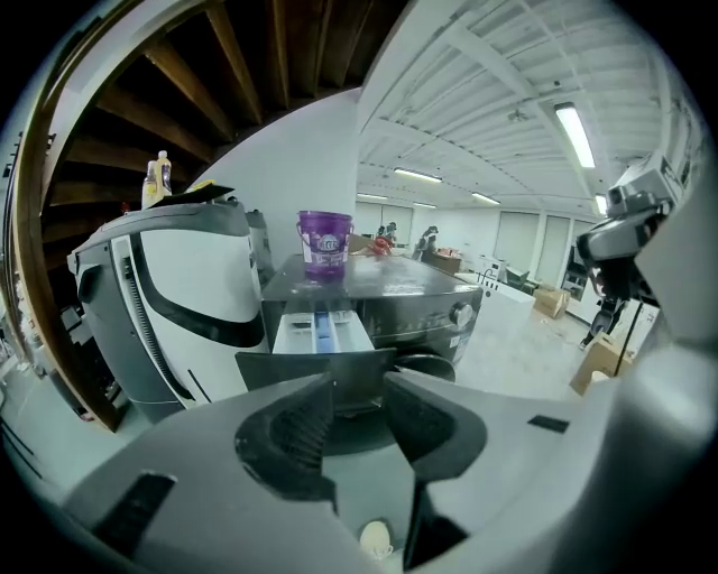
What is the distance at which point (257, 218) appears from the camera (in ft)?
3.67

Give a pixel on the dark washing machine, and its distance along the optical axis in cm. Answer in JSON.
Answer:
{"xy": [417, 305], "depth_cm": 38.4}

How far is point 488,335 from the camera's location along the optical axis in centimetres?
210.7

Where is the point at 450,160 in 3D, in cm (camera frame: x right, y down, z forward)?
(186.9, -258.3, 268.2)

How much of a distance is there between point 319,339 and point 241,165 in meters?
1.83

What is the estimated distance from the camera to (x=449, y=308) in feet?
1.39

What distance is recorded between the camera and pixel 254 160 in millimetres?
1215

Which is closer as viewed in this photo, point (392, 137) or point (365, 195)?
point (392, 137)

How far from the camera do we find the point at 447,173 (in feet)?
10.80

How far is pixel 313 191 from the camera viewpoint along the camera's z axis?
1.50 m

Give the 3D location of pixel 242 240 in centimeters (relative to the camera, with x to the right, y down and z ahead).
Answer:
(-41.2, -17.3, 52.8)

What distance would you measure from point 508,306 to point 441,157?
9.813 feet

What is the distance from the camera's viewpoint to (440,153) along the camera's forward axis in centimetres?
247.6

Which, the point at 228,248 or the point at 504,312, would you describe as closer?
the point at 228,248

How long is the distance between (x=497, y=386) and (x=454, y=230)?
228.11 inches

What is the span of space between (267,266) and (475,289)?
1.45 meters

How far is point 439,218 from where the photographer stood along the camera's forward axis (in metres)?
6.01

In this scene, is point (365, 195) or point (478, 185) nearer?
point (478, 185)
